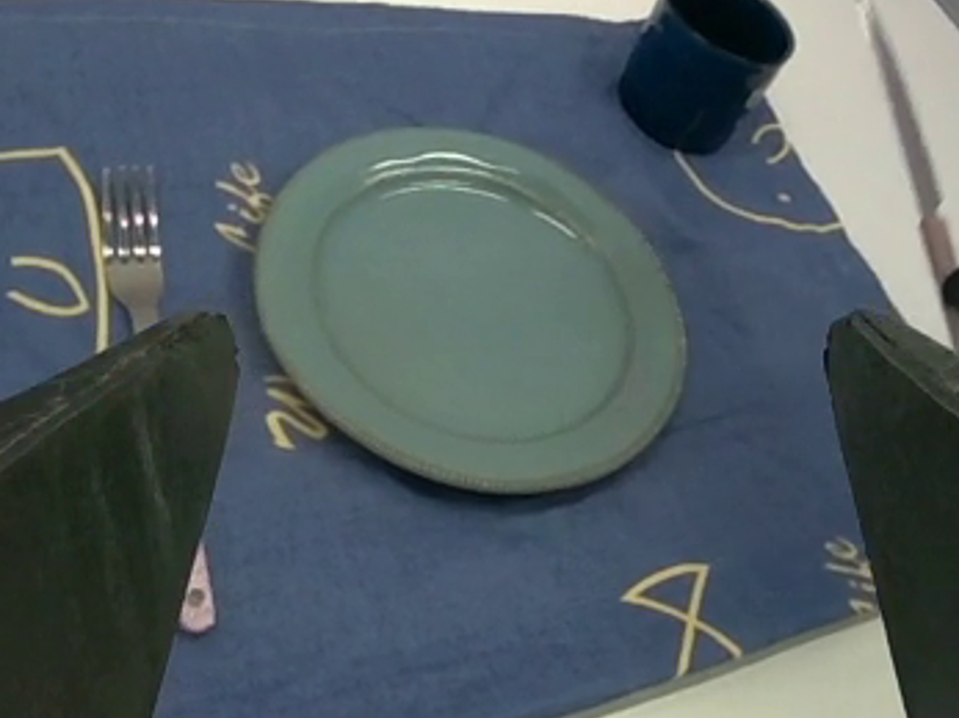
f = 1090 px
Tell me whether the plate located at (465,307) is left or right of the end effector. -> From the hand's current position, the plate located at (465,307) is to the left.
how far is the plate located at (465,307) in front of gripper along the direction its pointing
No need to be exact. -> Projected onto the approach axis, the distance from the fingertips to the plate located at (465,307) comes to 217 mm.
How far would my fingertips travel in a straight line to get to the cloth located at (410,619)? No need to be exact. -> Right now, the cloth located at (410,619) is 318 mm from the gripper tips.
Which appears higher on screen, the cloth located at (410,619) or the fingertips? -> The fingertips are higher in the 2D image.
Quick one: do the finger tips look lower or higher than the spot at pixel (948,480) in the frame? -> The finger tips are higher in the frame.
